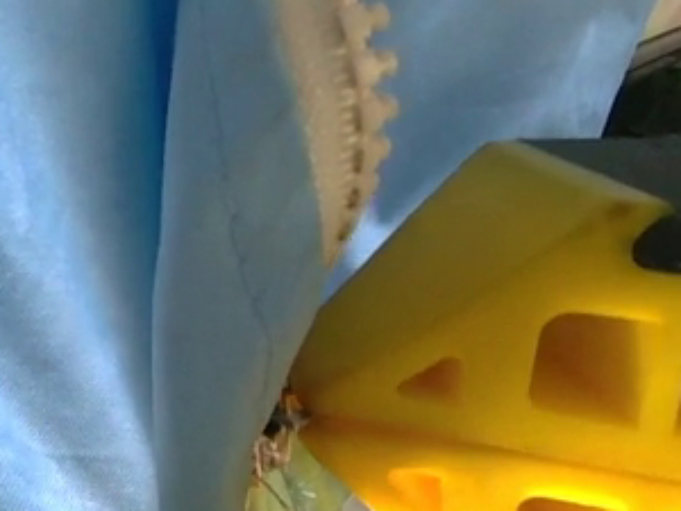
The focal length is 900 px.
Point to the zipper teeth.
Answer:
(328, 19)

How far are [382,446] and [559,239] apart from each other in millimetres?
27

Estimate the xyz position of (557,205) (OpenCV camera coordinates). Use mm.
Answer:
(20, -5, 90)

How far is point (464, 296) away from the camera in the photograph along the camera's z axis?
8.9cm

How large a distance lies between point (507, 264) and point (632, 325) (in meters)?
0.013

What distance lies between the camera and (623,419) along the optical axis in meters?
0.088

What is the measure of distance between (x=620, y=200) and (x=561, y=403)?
0.067 feet

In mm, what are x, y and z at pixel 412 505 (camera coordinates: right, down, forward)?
(7, 26, 95)

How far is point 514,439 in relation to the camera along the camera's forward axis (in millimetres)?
90

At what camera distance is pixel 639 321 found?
0.283ft

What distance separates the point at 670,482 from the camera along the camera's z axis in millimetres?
89

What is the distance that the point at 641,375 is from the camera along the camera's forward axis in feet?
0.286

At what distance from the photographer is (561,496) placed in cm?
9.0

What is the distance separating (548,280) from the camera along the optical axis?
0.086 metres

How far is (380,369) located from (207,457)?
0.77 inches
